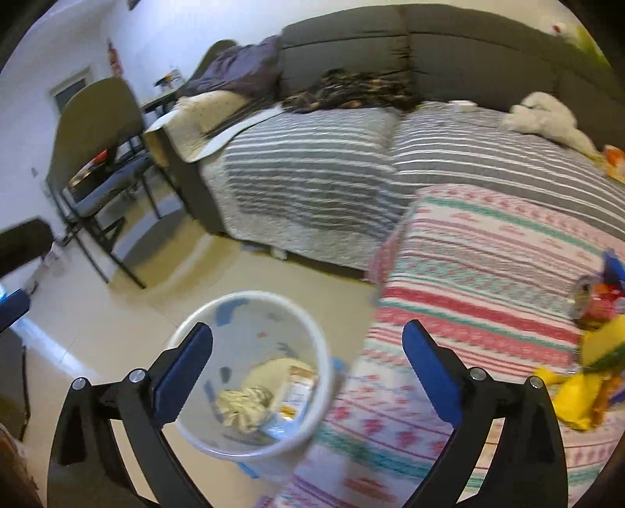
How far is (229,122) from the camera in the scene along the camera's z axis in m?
0.694

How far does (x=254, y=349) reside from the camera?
0.341 m

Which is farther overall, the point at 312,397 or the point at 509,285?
the point at 312,397

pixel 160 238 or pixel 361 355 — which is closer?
pixel 361 355

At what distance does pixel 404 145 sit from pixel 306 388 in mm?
445

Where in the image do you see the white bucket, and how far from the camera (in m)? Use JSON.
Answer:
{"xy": [250, 375], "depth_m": 0.346}

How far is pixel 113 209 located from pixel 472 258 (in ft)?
8.845

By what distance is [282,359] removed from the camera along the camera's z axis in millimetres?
361

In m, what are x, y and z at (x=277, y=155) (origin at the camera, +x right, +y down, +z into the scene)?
(-0.066, -0.223, 0.484)

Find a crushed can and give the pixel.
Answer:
(590, 301)

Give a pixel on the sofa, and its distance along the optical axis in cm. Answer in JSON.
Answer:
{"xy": [352, 164], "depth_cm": 40.7}

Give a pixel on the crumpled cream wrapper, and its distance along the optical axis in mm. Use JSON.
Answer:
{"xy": [244, 406], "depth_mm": 287}

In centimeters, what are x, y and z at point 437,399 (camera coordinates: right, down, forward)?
(4.9, 5.3, 6.9)

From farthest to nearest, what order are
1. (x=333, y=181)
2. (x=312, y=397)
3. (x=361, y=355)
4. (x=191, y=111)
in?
1. (x=191, y=111)
2. (x=333, y=181)
3. (x=312, y=397)
4. (x=361, y=355)

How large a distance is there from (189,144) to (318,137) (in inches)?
17.47

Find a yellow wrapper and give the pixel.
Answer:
(570, 395)

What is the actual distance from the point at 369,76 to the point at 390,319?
76.2cm

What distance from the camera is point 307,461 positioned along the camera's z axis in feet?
0.442

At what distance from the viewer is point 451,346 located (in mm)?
168

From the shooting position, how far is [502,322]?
0.163 m

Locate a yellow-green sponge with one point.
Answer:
(604, 344)

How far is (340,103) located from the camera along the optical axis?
0.546m

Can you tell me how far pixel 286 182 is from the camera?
50.9 centimetres
